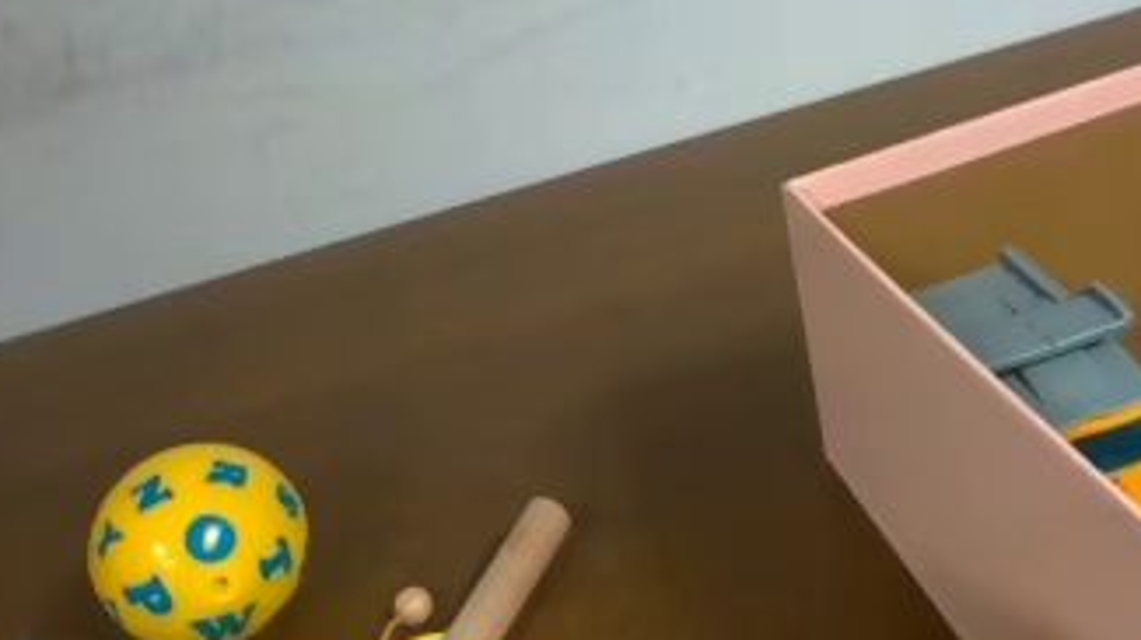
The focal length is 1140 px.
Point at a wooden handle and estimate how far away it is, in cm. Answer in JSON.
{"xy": [505, 585], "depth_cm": 34.2}
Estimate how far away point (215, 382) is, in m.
0.52
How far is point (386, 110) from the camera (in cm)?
59.3
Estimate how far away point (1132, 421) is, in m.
0.28
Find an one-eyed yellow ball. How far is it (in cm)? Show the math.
Location: (204, 519)
Endpoints: (126, 474), (270, 618)
Size in pixels = √((270 − 126)² + (618 − 474)²) = 204 px
Actual size ≈ 6.1 cm
Distance = focal length × actual size / size in pixels = 1140 × 6.1 / 204 = 34.1 cm
